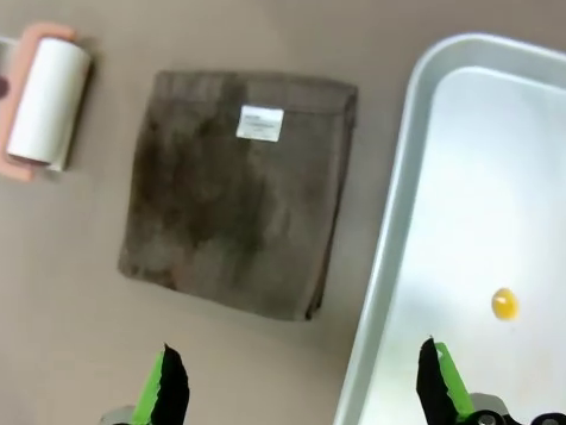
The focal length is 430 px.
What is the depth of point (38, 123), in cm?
30.9
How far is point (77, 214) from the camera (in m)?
0.35
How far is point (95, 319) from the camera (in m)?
0.35
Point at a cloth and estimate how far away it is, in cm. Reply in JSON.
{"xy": [238, 206], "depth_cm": 30.6}
